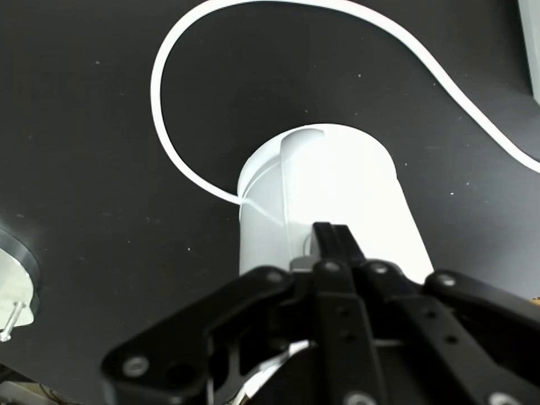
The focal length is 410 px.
> Looking at this photo, what's the depth of the spot at pixel [437, 247], in centimeters? Roughly is fine. Say it as you would aloud.
Forty-two centimetres
> Would you say the spot at pixel [458, 252] is behind the spot at pixel [521, 180], depth-wise, from the camera's view? Write 1 for yes and 0 for no.
1
> how far the spot at pixel [537, 61] from the spot at pixel [458, 252]
(in centimeters) Roughly is fine. Say it as you would aloud.
Twenty-one centimetres
> Find the distance between the spot at pixel [521, 180] and the spot at pixel [436, 313]. (in centimeters) Roughly is fine. Say it as you would aloud.
Thirty-three centimetres
> If you measured straight from the spot at pixel [437, 247] to the spot at pixel [32, 360] with a ruler, what would you get, in centimeters? Roughly is fine. Say it as you would aloud.
Fifty-three centimetres
> Is the spot at pixel [32, 360] or is the spot at pixel [537, 61] the farther one from the camera?
The spot at pixel [32, 360]
> From this vantage point, how far off is the spot at pixel [69, 212], in centimeters? Roughly is fine. Say it as you would aloud.
Thirty-seven centimetres
> Quick one: depth of the spot at pixel [436, 313], in centimeters? Roughly is fine. Say it as you would aloud.
Ten centimetres
